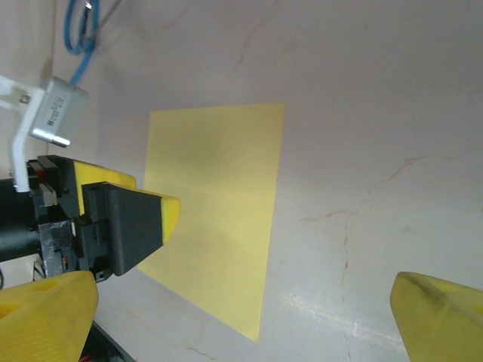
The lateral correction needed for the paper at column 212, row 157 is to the left.
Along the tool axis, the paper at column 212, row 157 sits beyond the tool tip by 0.19 m.
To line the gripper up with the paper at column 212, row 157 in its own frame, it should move 0.03 m to the left and 0.04 m down.
